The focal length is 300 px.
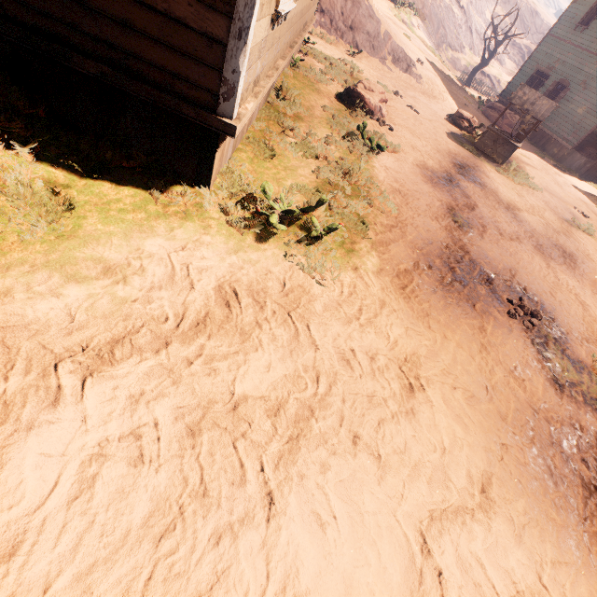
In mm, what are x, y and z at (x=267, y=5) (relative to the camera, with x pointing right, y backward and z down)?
(-324, -3100, -3046)

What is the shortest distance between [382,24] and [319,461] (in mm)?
21793

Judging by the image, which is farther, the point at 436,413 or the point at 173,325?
the point at 436,413

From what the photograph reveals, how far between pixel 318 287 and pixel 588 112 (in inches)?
1011

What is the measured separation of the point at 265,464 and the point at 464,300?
4029mm

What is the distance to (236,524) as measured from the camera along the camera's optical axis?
198cm

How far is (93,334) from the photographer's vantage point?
2.37 metres

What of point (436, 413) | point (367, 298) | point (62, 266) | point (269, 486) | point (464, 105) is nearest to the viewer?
point (269, 486)

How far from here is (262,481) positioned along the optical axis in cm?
218

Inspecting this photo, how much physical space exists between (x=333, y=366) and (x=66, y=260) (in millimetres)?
2653

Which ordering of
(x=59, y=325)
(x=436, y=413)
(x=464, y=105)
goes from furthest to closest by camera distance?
(x=464, y=105) > (x=436, y=413) > (x=59, y=325)

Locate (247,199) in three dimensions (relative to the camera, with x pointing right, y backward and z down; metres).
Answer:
(-0.71, -4.15, -1.38)

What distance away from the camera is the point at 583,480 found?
3365mm

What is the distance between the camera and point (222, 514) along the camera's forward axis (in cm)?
199

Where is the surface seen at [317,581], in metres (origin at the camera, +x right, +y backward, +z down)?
(0.13, -1.95, 1.85)

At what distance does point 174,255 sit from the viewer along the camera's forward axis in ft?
10.3

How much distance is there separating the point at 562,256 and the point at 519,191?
3.91 m

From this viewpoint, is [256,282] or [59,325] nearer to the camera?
[59,325]

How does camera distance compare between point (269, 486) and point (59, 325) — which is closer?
point (269, 486)

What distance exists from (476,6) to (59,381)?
7234 centimetres

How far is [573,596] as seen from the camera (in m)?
2.51

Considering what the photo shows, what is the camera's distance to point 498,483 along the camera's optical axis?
292 centimetres

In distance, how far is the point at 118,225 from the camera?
3102 millimetres
